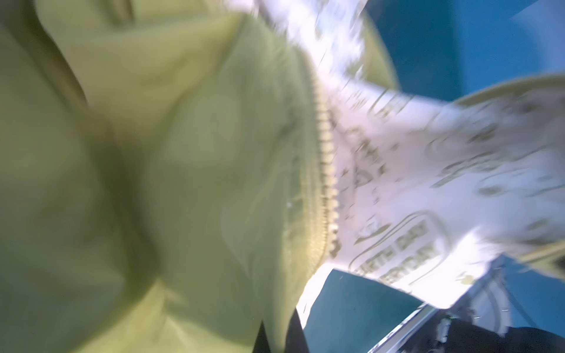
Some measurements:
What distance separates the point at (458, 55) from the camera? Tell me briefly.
The camera is 430 millimetres from the point at (458, 55).
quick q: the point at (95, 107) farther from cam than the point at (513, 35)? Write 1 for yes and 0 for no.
0
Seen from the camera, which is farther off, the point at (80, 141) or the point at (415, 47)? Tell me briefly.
The point at (415, 47) is the farther one.
